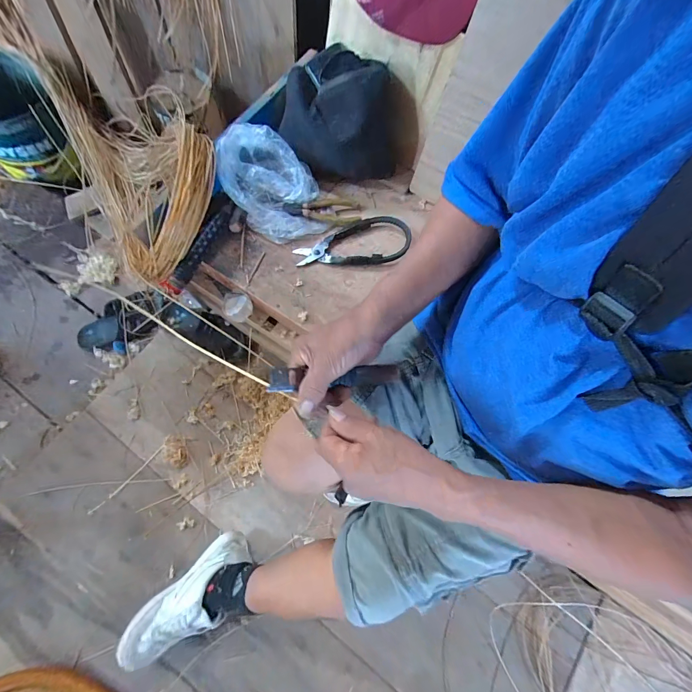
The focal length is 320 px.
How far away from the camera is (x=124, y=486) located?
0.741 metres

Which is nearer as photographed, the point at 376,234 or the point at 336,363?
the point at 336,363

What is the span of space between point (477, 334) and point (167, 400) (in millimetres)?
767

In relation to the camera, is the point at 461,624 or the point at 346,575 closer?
the point at 346,575

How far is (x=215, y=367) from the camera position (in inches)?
32.74

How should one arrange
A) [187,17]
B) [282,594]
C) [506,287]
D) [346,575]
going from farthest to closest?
[187,17] > [282,594] > [346,575] > [506,287]

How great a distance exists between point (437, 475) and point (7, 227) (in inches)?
55.24

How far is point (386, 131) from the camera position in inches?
24.32

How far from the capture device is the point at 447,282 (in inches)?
14.23

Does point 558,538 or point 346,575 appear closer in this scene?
point 558,538

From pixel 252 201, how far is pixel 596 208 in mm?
542

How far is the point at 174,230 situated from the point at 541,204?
1.687ft

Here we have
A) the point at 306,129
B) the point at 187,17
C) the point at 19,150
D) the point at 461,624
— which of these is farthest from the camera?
the point at 19,150

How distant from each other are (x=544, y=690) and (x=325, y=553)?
57.4 cm

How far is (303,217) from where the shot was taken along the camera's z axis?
61.9 centimetres

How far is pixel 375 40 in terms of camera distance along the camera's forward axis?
0.558 metres

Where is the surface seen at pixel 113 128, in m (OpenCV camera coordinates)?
(-0.773, -0.723, 1.079)

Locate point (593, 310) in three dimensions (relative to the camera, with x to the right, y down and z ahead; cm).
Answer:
(17.4, -2.5, 22.8)

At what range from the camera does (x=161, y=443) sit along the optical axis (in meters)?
0.781

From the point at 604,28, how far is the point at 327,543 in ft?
2.139

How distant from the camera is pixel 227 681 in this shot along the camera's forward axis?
64.4cm

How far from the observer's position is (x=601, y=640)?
0.667 m

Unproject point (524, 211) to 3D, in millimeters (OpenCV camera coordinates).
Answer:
(140, -105, 254)
